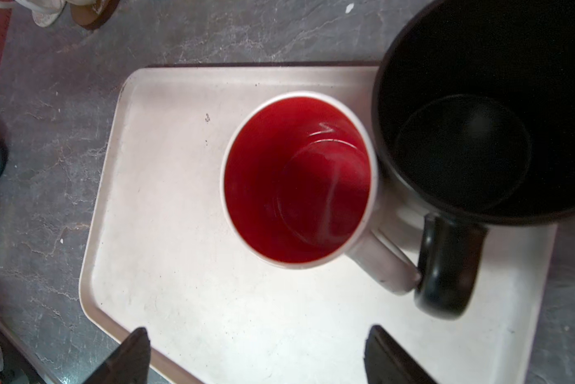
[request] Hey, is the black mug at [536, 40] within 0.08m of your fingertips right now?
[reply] no
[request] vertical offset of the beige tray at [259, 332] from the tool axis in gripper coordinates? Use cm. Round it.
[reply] Move 11cm down.
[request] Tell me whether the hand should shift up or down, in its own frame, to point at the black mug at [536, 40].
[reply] The gripper should go up.
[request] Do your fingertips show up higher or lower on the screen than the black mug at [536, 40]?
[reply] In the picture, the fingertips appear lower than the black mug at [536, 40].
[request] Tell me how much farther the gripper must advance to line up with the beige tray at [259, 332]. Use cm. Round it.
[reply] Looks like 9cm.
